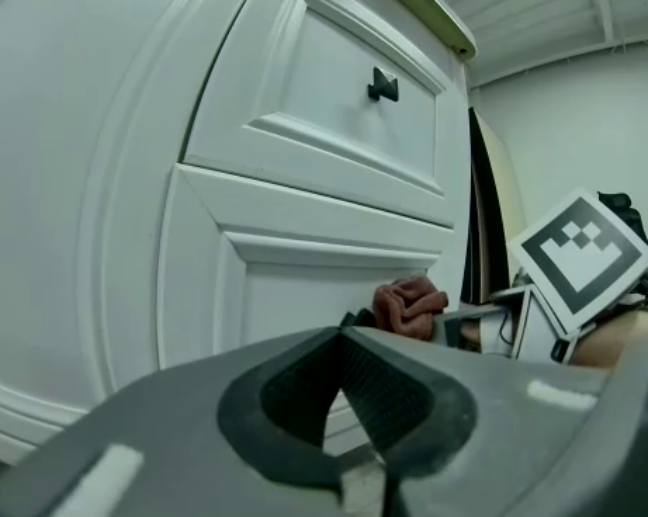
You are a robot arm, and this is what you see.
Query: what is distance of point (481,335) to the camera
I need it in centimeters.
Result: Maybe 11.6 centimeters.
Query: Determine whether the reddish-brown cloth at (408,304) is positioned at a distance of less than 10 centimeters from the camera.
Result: no
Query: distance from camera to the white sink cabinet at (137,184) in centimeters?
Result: The white sink cabinet at (137,184) sits about 9.2 centimeters away.
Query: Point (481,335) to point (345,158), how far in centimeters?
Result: approx 16.2 centimeters
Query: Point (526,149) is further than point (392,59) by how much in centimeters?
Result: by 135.3 centimeters
